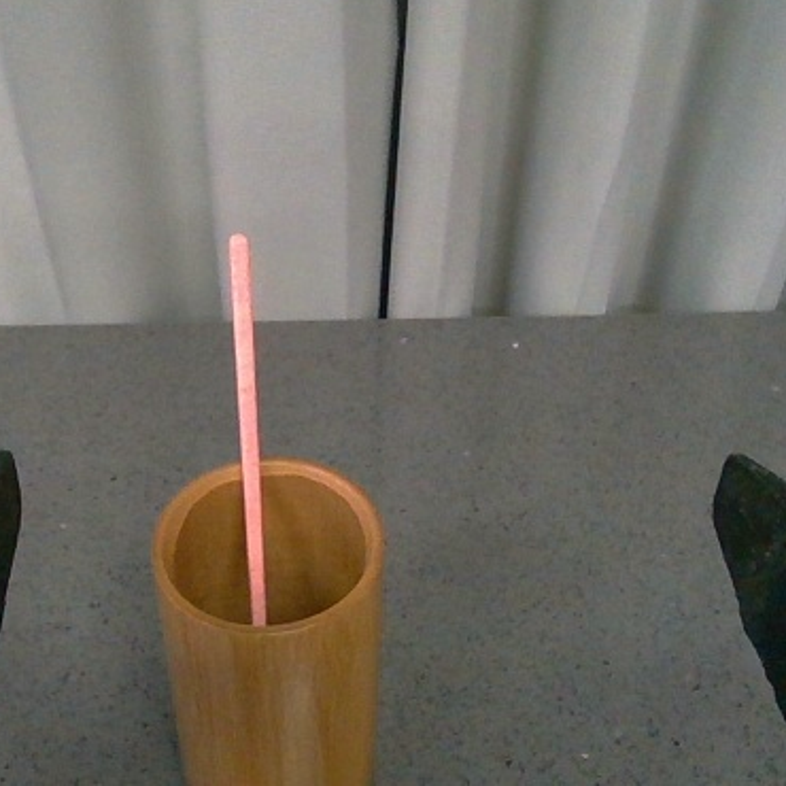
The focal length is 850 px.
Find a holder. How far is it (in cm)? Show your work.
Position in the image: (270, 646)
Opposite edges: (162, 622), (381, 622)
Apparent span = 381 - 162 = 219 px
Actual span ~ 7.3 cm
Depth = focal length * actual span / apparent span = 850 * 7.3 / 219 = 28.3 cm
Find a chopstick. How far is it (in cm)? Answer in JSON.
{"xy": [243, 428], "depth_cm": 31.2}
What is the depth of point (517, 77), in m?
0.603
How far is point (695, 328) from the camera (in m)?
0.639
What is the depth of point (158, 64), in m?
0.582
